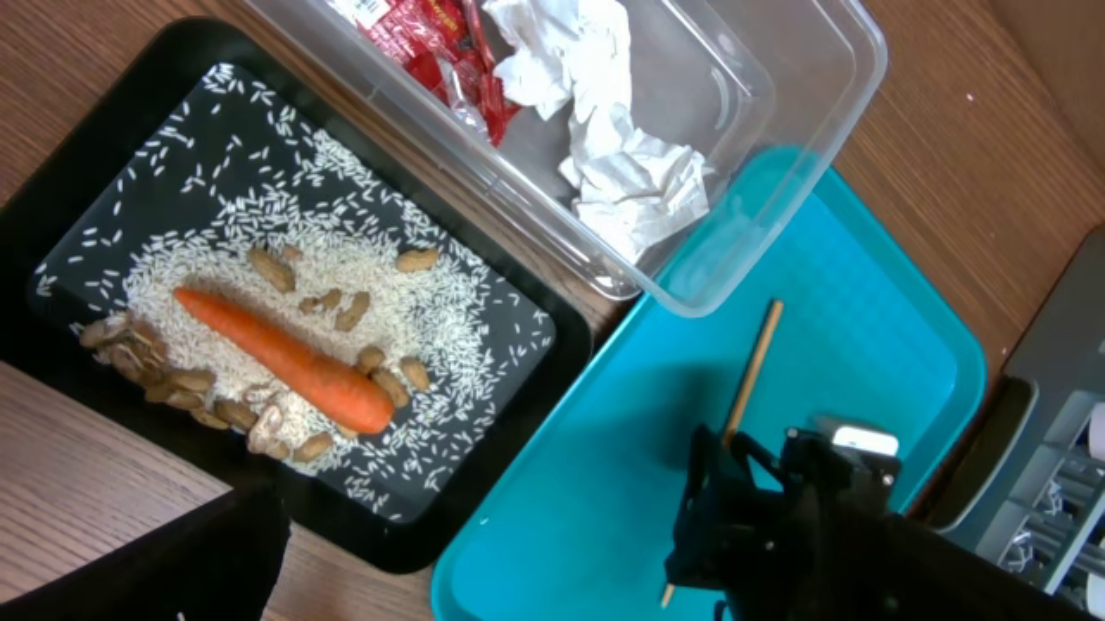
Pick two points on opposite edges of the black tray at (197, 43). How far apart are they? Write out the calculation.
Real size ≈ 28.7 cm
Opposite edges: (62, 146), (483, 496)
Apparent size = sqrt((483 - 62)^2 + (496 - 146)^2) = 547 px
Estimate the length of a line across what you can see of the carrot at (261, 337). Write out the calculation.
Real size ≈ 12.6 cm
Opposite edges: (189, 288), (385, 423)
Apparent size = sqrt((385 - 189)^2 + (423 - 288)^2) = 238 px
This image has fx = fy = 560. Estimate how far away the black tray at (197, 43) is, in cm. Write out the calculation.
Depth = focal length * real size / apparent size = 560 * 28.7 / 547 = 29.4 cm
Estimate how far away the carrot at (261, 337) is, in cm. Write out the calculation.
Depth = focal length * real size / apparent size = 560 * 12.6 / 238 = 29.6 cm
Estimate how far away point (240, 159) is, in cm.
30.2
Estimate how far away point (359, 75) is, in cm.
30.8
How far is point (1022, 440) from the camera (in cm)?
45.1
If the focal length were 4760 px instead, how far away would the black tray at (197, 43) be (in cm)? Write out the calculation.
Depth = focal length * real size / apparent size = 4760 * 28.7 / 547 = 249.7 cm
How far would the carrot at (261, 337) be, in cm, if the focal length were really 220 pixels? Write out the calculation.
Depth = focal length * real size / apparent size = 220 * 12.6 / 238 = 11.6 cm
